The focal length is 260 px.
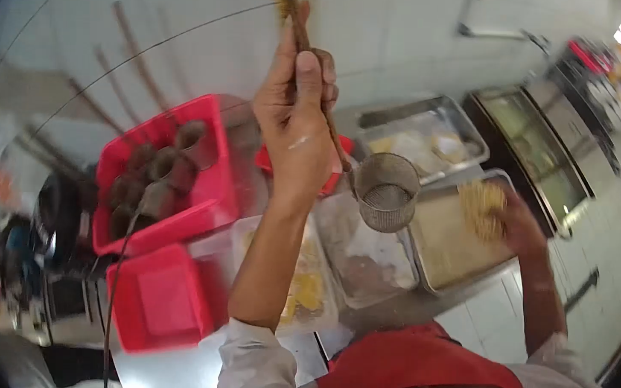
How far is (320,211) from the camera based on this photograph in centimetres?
57.6

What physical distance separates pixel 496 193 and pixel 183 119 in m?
0.714

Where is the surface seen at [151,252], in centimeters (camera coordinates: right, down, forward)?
(-40.0, 14.6, 55.5)

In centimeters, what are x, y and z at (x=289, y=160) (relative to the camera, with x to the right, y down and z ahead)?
(-1.7, -2.7, 20.9)

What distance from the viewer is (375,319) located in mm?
555

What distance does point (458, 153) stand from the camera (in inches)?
24.38

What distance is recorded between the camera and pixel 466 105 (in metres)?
1.738

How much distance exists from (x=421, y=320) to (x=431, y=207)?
295mm

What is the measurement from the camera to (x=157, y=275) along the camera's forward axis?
1.810 ft

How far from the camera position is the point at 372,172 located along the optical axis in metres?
0.462

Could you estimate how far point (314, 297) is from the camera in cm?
49.7

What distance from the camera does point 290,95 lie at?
201 mm

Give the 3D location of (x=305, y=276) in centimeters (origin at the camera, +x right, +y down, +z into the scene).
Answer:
(-1.3, 16.6, 51.4)

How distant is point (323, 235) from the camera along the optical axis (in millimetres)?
556

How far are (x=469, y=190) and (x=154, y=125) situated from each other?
2.450 ft
